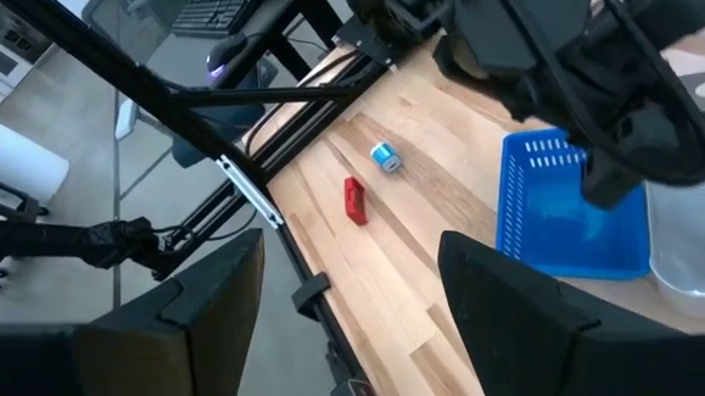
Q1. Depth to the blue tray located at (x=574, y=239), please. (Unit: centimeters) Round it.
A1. 39 centimeters.

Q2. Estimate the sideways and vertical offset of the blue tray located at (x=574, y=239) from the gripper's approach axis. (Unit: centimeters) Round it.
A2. Right 25 centimeters; down 14 centimeters.

